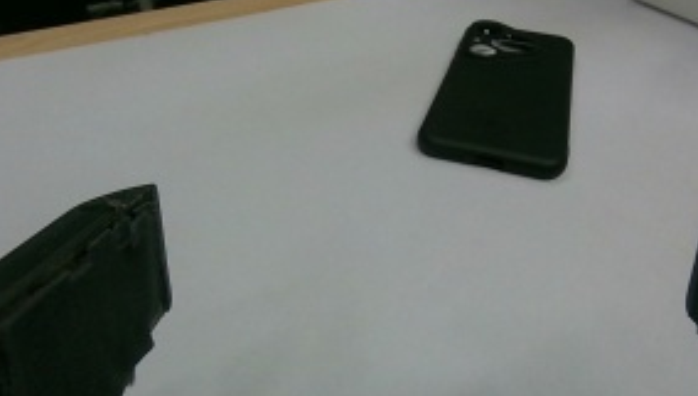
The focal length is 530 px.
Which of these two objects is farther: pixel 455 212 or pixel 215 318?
pixel 455 212

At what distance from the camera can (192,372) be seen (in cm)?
18.0

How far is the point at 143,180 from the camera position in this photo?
0.257 m

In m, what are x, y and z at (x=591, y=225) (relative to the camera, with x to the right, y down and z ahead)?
(0.109, 0.012, 0.234)

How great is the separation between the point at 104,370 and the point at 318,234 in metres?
0.158

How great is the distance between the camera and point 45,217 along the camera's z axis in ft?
0.775

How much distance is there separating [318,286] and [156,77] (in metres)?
0.198

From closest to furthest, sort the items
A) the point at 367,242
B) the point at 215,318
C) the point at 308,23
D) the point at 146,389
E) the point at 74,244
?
1. the point at 74,244
2. the point at 146,389
3. the point at 215,318
4. the point at 367,242
5. the point at 308,23

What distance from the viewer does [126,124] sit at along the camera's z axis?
0.293m

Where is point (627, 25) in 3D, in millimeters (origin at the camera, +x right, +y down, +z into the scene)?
(222, -137, 408)

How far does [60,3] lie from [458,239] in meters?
1.637

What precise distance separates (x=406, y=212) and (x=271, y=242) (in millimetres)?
62

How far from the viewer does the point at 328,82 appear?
33.2cm

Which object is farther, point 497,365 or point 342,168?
point 342,168

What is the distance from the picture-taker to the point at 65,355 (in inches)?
2.56

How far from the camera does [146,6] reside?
5.208 feet

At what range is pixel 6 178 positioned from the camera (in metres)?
0.256

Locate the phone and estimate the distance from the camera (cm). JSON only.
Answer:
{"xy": [497, 99], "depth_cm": 29.8}
